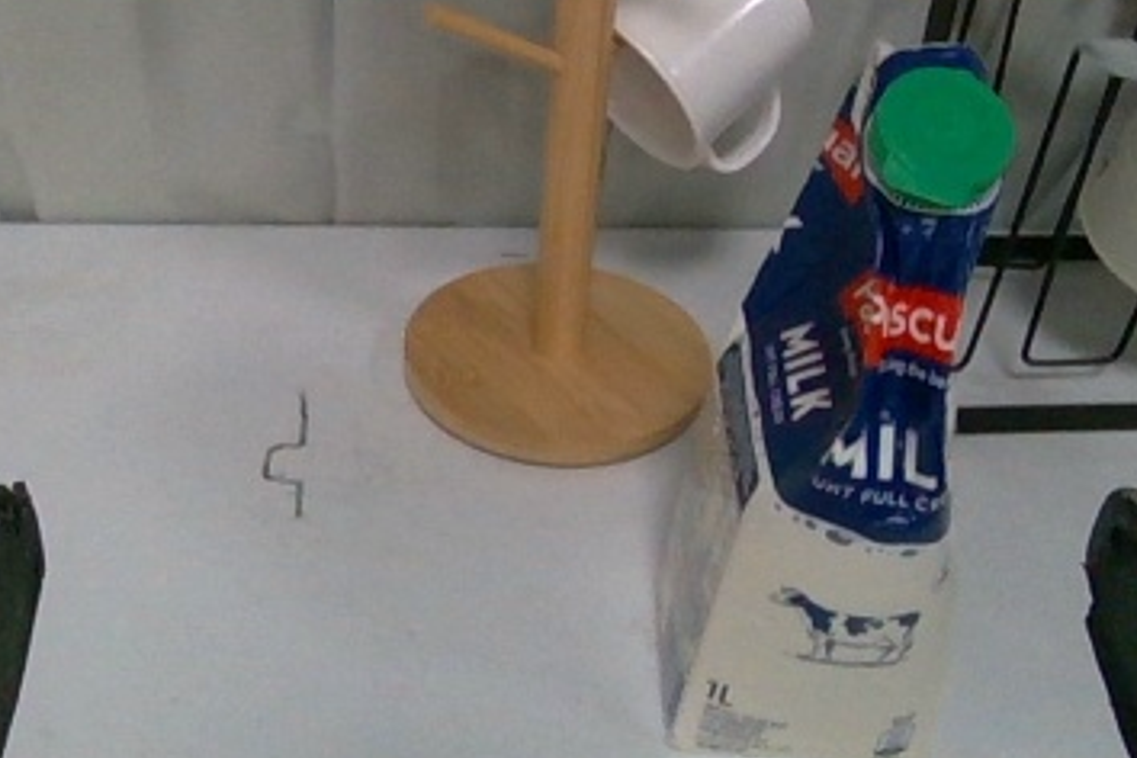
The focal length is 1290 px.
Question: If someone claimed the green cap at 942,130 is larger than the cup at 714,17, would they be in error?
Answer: Yes.

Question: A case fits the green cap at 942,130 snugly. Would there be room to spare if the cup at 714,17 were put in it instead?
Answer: No.

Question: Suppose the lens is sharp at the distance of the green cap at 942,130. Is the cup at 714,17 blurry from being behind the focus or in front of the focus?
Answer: Behind the focus.

